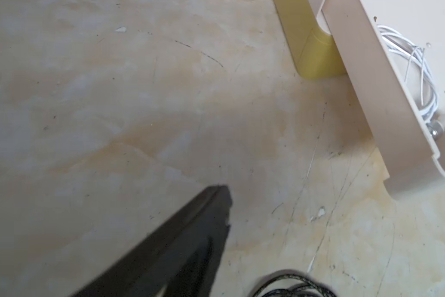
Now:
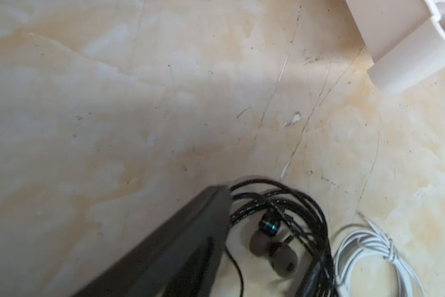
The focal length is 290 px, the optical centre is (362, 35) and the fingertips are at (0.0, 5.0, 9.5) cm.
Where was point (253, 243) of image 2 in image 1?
out of view
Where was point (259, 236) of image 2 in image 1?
out of view
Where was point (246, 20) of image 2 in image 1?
[281, 119]
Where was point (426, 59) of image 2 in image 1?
[431, 186]
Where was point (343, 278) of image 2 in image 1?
out of view
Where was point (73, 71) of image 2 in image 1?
[149, 175]
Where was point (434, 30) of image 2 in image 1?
[434, 167]
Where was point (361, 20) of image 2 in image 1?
[378, 137]
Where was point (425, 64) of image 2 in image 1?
[430, 188]
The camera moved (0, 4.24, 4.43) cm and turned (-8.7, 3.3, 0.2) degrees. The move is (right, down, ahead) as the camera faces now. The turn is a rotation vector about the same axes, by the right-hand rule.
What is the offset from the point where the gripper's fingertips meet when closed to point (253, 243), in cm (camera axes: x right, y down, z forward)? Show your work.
In image 1: out of view, so can't triangulate
Depth by eye ~ 15.7 cm
Right of the camera ~ -5.9 cm
Down from the camera ~ 10.5 cm
From the fingertips = (right, down, depth) - fingertips = (-5.9, 10.5, 15.7) - (0.0, 5.0, 9.5) = (-5.9, 5.5, 6.2) cm
Between the fingers? no
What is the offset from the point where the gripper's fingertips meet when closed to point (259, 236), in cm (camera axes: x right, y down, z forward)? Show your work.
In image 1: out of view, so can't triangulate
Depth by eye ~ 15.9 cm
Right of the camera ~ -5.7 cm
Down from the camera ~ 10.3 cm
From the fingertips = (right, down, depth) - fingertips = (-5.7, 10.3, 15.9) - (0.0, 5.0, 9.5) = (-5.7, 5.3, 6.4) cm
Between the fingers? no
